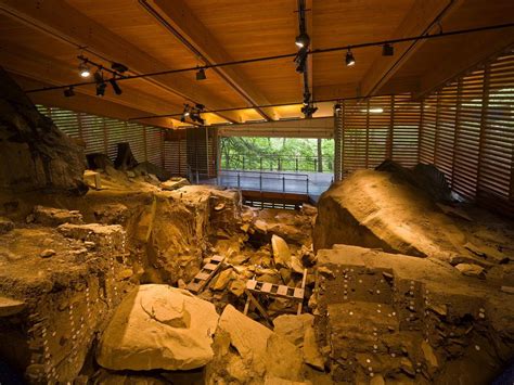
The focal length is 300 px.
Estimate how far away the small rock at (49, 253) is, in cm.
376.2
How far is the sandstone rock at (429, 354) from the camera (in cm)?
370.5
